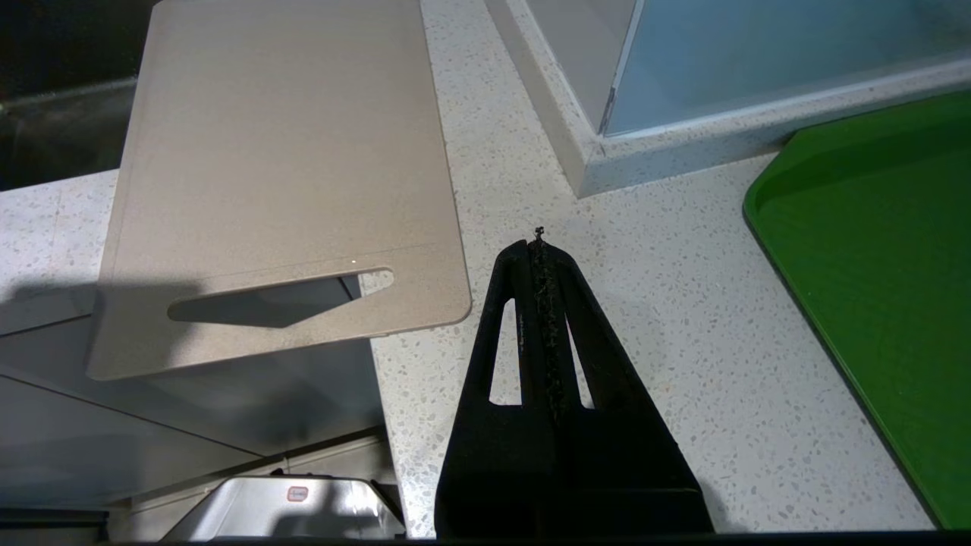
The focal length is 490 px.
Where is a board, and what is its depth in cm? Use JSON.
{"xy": [288, 151], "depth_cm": 37.5}
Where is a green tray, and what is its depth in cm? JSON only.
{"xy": [887, 265], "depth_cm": 34.4}
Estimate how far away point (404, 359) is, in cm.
30.7
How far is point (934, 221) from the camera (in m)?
0.36
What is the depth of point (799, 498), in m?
0.28
